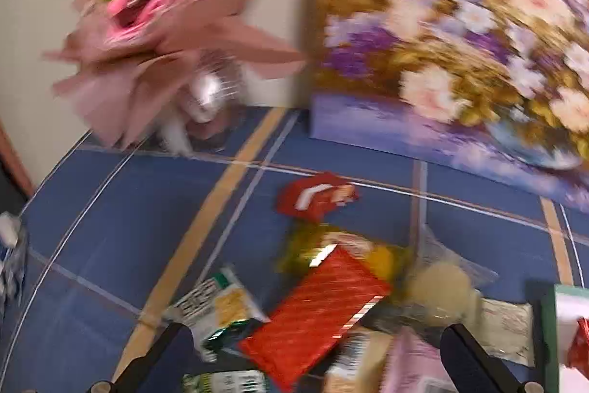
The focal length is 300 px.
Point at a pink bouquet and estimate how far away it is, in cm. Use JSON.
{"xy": [158, 36], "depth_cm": 20.0}
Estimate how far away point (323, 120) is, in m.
0.384
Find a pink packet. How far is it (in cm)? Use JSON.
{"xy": [416, 382], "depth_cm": 17.1}
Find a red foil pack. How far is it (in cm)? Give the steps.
Position in the image: (341, 290)
Opposite edges: (290, 293), (338, 340)
Span in the image = √((338 - 290)² + (340 - 293)²) = 67 px
Real span ≈ 5.5 cm
Distance from the camera = focal length × real span / span in the image = 300 × 5.5 / 67 = 24.6 cm
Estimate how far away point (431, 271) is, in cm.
23.4
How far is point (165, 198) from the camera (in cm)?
34.3
